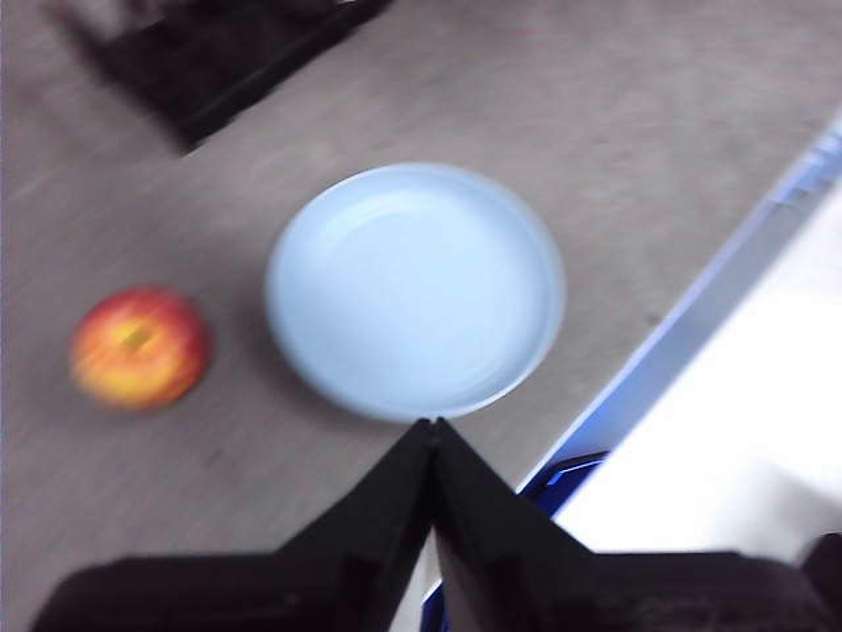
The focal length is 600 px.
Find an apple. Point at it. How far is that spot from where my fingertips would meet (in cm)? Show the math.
Where the fingertips would meet: at (435, 460), depth ~ 12.3 cm
Apple: at (141, 345), depth ~ 36.3 cm
Ahead = object depth - fingertip depth = 36.3 - 12.3 = 24.0 cm
Right of the fingertips ~ -17.6 cm
Down from the fingertips ~ -1.2 cm
Straight-line distance = sqrt(ahead**2 + right**2 + down**2) = sqrt(24.0**2 + (-17.6)**2 + (-1.2)**2) = 29.8 cm
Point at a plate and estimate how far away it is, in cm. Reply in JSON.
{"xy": [416, 277], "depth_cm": 43.4}
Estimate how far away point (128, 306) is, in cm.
36.7
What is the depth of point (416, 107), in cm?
50.4
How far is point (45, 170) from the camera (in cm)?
47.3
